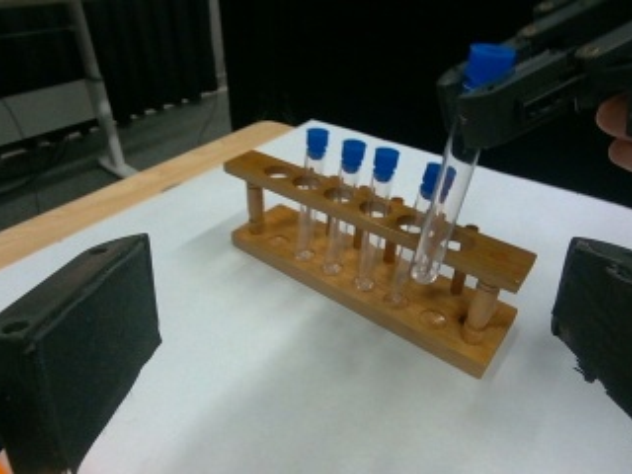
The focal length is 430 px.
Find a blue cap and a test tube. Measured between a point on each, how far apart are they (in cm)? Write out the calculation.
Blue cap: pixel (490, 64), depth ≈ 16.3 cm
Test tube: pixel (352, 145), depth ≈ 29.1 cm
Gap across the image ≈ 4.2 cm
Depth gap = 29.1 − 16.3 = 12.8 cm
Distance = √(gap across the image² + depth gap²) = √(4.2² + 12.8²) = 13.5 cm
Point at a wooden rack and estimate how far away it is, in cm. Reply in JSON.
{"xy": [455, 320], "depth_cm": 30.9}
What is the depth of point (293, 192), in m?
0.32
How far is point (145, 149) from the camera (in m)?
2.06
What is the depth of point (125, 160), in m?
1.95
